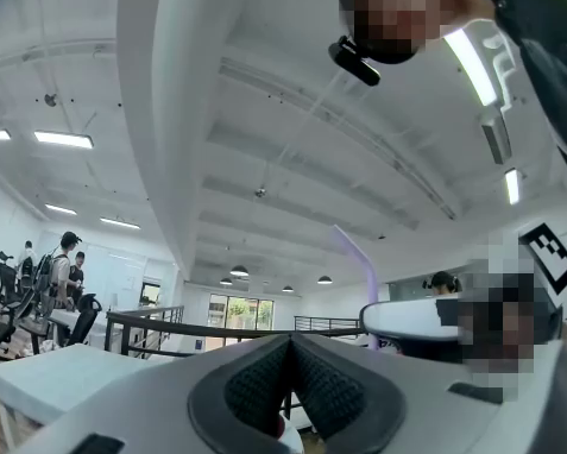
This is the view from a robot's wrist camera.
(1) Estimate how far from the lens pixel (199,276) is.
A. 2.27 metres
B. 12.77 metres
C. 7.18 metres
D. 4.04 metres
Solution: C
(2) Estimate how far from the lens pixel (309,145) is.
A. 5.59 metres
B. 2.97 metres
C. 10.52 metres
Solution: B
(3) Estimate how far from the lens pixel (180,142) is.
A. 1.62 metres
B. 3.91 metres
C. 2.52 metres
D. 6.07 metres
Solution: A
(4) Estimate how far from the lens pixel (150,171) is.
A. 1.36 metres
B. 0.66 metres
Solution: A
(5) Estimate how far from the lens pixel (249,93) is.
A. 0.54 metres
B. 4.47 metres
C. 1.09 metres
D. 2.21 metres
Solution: D
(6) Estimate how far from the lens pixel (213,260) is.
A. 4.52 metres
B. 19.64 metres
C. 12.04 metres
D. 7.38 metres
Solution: D
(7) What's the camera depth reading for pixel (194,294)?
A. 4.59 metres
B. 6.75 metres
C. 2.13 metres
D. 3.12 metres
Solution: B
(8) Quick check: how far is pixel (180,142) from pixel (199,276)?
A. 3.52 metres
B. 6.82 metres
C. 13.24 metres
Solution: B
